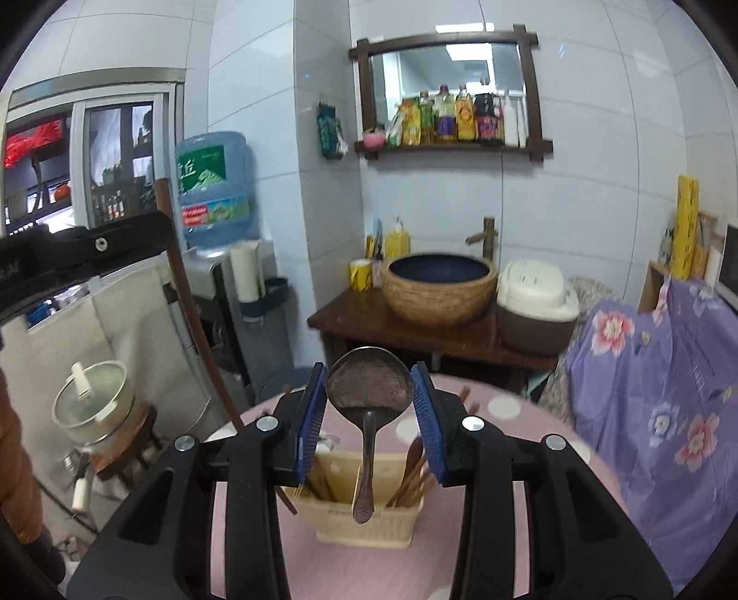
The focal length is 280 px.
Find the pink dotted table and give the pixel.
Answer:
(521,531)

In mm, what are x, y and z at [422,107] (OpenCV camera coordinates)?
(191, -690, 851)

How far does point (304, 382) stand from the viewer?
100.9cm

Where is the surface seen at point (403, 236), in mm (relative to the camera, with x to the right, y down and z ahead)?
(137, -247, 1118)

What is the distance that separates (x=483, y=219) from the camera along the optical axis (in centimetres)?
100.0

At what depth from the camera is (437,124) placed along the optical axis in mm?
860

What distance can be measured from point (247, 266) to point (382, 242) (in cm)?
60.6

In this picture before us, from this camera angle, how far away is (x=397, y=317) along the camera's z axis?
902 mm

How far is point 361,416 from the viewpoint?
0.116 meters

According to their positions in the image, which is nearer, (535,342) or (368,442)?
(368,442)

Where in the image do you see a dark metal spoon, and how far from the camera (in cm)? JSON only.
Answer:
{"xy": [369, 393], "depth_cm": 12.1}

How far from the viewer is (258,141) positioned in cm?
82.2

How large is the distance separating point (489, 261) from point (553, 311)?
38.4 centimetres

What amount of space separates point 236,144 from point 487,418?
3.340 ft

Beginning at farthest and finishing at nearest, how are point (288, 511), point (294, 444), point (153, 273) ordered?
point (153, 273)
point (288, 511)
point (294, 444)

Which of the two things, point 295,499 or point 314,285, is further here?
point 314,285

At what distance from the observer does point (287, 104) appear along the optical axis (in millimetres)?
724

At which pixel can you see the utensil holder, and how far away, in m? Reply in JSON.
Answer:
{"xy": [369, 526], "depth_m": 0.241}

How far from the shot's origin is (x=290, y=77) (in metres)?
0.680

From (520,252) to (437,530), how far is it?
986 mm
